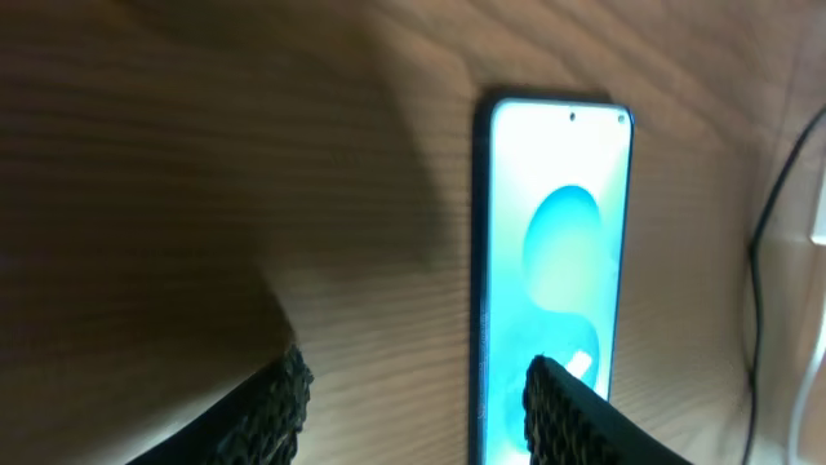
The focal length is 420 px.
Pointing the fingers straight at the phone at (551, 141) calls for a shift of 4.6cm right and 3.8cm up.
Seen from the camera, the phone at (551, 141) lies at a depth of 14.1cm.
